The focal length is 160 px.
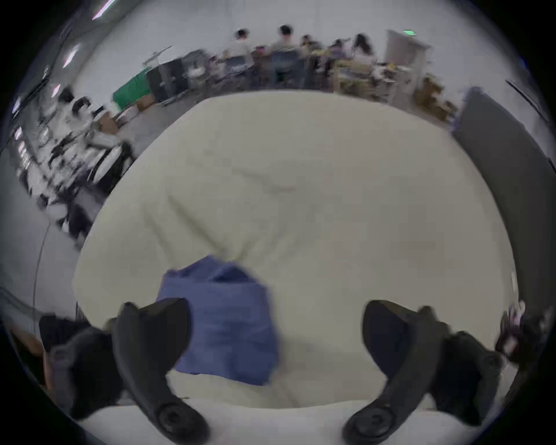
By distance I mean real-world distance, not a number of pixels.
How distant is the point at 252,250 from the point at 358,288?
0.713 ft

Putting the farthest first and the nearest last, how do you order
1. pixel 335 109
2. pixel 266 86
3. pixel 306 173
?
1. pixel 266 86
2. pixel 335 109
3. pixel 306 173

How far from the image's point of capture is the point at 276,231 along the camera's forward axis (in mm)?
335

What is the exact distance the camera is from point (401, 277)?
0.269m

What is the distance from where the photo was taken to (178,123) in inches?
28.32

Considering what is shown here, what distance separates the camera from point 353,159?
1.468ft

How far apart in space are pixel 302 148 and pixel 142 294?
588 mm

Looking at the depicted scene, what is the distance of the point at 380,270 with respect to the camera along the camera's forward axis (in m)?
0.281

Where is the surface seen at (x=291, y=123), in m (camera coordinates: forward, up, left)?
(0.572, 0.394, -0.051)

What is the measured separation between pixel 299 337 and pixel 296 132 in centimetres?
60.0

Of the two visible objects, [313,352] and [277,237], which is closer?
[313,352]

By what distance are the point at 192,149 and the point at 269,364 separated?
662 mm

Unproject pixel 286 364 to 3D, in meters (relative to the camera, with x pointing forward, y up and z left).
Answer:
(0.208, -0.236, -0.014)

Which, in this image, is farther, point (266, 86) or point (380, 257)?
point (266, 86)

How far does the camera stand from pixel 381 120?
2.076ft

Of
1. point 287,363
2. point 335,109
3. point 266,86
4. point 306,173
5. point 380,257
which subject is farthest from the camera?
point 266,86

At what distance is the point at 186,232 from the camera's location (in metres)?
0.343

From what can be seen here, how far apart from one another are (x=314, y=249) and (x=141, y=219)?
477mm

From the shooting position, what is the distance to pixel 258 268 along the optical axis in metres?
0.298

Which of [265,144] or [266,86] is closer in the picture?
[265,144]

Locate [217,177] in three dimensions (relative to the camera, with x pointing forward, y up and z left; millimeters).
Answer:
(427, 127, 169)

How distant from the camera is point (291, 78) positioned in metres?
2.254

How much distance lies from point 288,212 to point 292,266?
0.120m
